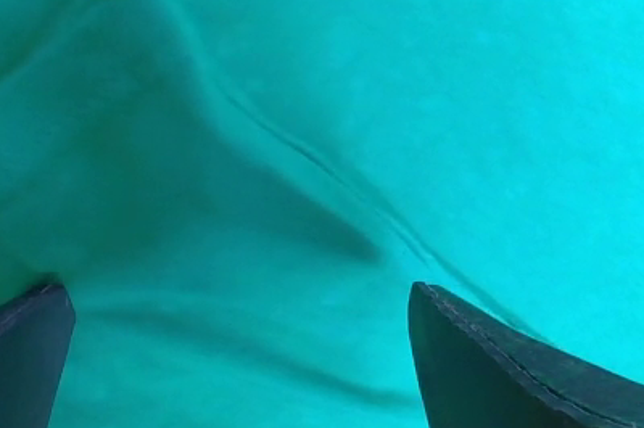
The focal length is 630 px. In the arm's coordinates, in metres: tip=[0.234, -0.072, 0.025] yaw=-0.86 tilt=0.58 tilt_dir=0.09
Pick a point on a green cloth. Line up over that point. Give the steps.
Green cloth: pixel (245, 84)
Spot straight below the gripper: (216, 267)
Error right in the image ≈ 0.008 m
Error up in the image ≈ 0.046 m
Image right, in the arm's axes = (cos(yaw), sin(yaw)) = (cos(-0.86), sin(-0.86)) = (0.652, -0.758)
Image up, in the arm's axes = (-sin(yaw), cos(yaw)) = (0.758, 0.652)
Move = error right × image right + error up × image up = 0.008 × (0.652, -0.758) + 0.046 × (0.758, 0.652) = (0.040, 0.024) m
Goal = tip + move = (0.234, -0.072) + (0.040, 0.024) = (0.274, -0.048) m
Distance to move = √(0.040² + 0.024²) = 0.047 m
Lined up to begin with (within 0.02 m)? 0.047 ≥ 0.02, so no
